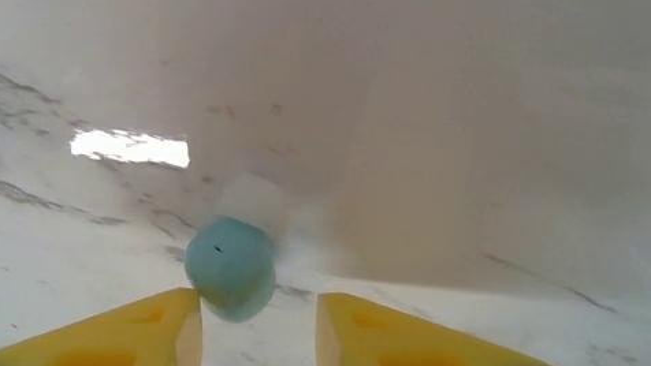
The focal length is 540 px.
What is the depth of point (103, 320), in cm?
7.7
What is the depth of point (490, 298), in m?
0.10
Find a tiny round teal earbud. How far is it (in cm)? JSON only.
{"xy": [230, 266], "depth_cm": 9.6}
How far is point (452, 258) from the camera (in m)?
0.10
